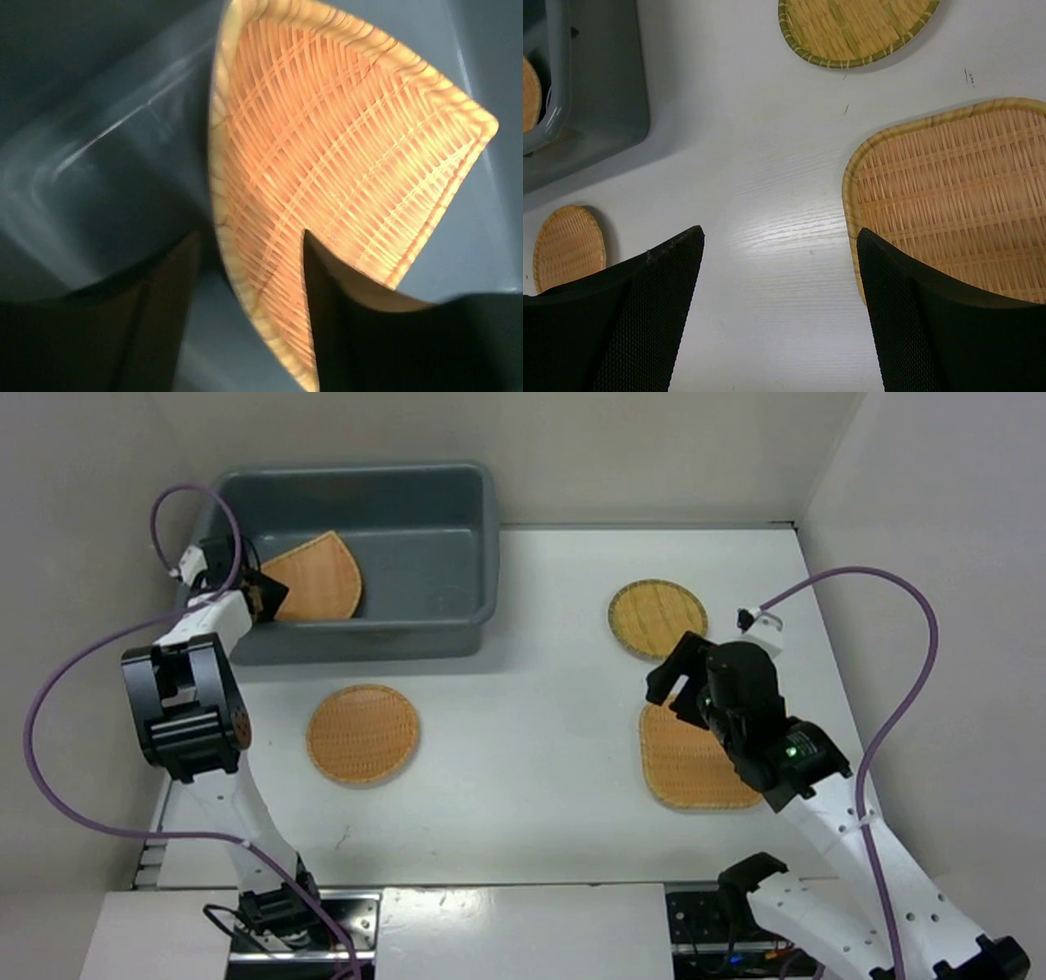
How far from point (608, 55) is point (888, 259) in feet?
1.471

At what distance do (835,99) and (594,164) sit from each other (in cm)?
39.9

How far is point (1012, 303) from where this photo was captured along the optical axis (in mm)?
68

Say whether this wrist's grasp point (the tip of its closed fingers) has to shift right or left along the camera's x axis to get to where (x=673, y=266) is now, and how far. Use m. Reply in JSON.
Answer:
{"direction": "left", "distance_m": 0.036}

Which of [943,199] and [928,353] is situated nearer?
[928,353]

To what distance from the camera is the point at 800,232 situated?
0.354m

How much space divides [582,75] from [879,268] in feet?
1.307

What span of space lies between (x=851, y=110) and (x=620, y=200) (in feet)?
1.188

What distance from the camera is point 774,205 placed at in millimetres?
371

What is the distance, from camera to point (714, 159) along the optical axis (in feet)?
1.350

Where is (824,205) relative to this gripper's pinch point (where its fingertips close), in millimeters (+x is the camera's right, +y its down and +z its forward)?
(40, -7, 196)

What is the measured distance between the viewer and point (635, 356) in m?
0.087

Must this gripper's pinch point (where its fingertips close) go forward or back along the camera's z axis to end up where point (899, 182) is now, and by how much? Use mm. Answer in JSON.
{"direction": "forward", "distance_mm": 153}

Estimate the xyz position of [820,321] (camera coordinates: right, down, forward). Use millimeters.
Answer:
(31, 135, 337)

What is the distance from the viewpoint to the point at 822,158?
1.150 feet

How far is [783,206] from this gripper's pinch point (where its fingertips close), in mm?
217

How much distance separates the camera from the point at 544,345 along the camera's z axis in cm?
5.6

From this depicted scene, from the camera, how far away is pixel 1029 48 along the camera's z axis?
278mm

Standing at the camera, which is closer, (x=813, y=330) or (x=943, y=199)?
(x=943, y=199)

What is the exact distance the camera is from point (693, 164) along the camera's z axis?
16.75 inches

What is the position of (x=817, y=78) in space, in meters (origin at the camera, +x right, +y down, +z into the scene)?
(0.029, -0.129, 0.360)

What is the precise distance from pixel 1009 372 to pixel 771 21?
422mm

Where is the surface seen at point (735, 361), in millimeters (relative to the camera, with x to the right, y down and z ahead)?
(-66, 198, 376)

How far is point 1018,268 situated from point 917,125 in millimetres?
146

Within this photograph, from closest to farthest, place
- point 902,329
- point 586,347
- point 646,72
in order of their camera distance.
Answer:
point 586,347 → point 902,329 → point 646,72

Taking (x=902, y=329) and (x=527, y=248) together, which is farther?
(x=527, y=248)

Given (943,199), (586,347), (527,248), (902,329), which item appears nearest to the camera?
(586,347)
